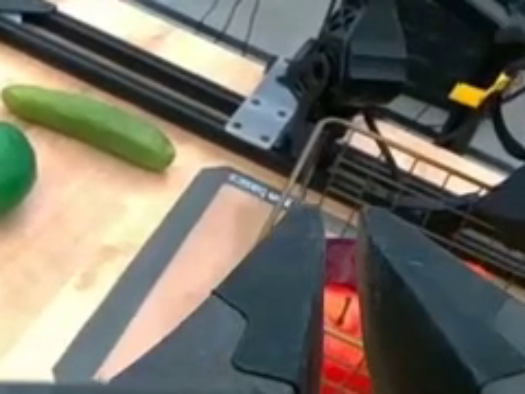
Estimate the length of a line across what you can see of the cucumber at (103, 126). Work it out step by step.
True size ≈ 16.5 cm
Edge pixels: (6, 87), (174, 156)
Apparent size = √((174 - 6)² + (156 - 87)²) = 182 px
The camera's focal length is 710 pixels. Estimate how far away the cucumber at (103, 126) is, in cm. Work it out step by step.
Depth = focal length · true size / apparent size = 710 · 16.5 / 182 = 64.4 cm
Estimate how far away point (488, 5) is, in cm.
109.3
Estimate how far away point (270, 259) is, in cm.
8.5
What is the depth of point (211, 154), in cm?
69.2
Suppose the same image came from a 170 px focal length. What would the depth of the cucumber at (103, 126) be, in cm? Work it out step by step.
Depth = focal length · true size / apparent size = 170 · 16.5 / 182 = 15.4 cm
